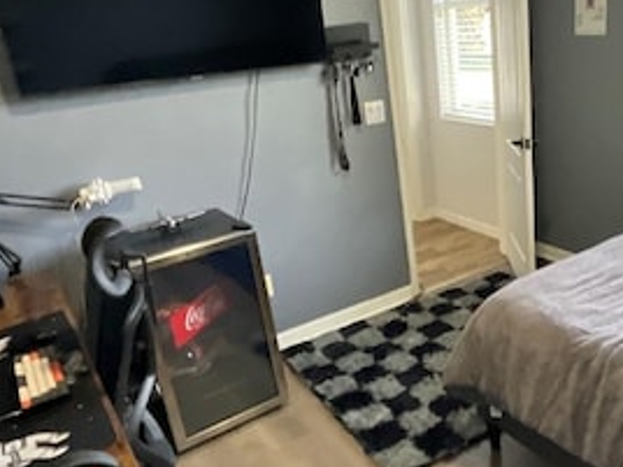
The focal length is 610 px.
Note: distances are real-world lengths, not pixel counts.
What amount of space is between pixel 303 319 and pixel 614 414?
193cm

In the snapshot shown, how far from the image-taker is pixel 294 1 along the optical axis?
2727mm

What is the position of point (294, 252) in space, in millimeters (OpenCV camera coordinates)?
(-43, 95, 3131)

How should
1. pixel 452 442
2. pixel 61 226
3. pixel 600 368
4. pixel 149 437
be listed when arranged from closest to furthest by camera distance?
pixel 600 368 → pixel 149 437 → pixel 452 442 → pixel 61 226

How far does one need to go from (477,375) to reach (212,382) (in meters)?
1.19

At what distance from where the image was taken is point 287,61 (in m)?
2.78

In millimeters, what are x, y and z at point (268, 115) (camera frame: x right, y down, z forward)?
(-152, -537, 2917)

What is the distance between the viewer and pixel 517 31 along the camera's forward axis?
3034mm

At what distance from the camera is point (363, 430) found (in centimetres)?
247

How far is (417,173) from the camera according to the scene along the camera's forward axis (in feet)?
15.8

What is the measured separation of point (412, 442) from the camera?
2337 mm

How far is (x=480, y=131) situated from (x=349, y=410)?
2.34 m

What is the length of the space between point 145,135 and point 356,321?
138 cm

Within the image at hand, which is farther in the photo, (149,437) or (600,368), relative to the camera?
(149,437)

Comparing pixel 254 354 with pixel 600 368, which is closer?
pixel 600 368

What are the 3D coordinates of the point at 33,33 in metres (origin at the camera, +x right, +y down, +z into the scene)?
(-0.91, -0.70, 2.45)

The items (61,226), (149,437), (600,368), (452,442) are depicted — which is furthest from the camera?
(61,226)

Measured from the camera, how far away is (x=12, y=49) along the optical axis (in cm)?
244

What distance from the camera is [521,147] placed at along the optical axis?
3164 millimetres

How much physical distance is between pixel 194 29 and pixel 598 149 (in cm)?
213

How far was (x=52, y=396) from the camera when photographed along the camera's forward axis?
1.55 metres

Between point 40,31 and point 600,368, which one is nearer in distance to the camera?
point 600,368

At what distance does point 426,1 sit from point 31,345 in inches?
139
